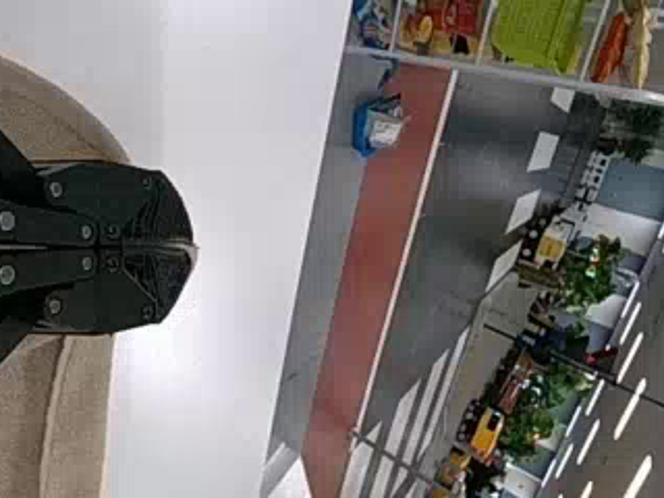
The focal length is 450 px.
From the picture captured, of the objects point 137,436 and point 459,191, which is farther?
point 459,191

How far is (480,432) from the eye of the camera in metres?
8.539

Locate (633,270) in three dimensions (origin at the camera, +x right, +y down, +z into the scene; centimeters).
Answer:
(759.3, 54.8, 1103.2)

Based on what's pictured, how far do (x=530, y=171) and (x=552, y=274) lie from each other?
2.902 metres

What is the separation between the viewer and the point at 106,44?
0.902 feet

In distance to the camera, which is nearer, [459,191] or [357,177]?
[357,177]

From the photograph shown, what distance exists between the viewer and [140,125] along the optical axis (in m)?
0.312

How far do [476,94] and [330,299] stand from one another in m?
2.006

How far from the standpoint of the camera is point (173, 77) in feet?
1.049

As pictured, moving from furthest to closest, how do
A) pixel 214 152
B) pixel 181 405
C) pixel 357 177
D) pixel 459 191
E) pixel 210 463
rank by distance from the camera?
pixel 459 191 > pixel 357 177 > pixel 210 463 > pixel 181 405 > pixel 214 152

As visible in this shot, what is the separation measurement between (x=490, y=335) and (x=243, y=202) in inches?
326.39

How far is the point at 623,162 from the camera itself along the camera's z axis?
37.831ft

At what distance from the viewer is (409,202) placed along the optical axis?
2.975 m

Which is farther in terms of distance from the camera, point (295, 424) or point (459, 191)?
point (459, 191)

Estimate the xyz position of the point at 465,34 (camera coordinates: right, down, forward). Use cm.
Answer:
(40.1, -64.5, 132.7)

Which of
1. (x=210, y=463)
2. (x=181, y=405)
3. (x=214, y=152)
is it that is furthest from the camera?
(x=210, y=463)

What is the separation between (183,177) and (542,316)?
1043.5 centimetres

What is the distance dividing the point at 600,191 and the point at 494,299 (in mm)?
6701

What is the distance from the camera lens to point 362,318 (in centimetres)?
299.0

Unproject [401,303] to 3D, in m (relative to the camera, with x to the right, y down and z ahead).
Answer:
(0.555, 0.438, 3.575)

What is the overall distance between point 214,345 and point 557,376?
1190.3 cm

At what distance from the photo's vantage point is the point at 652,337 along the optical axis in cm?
793.2

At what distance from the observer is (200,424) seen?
49.3 centimetres
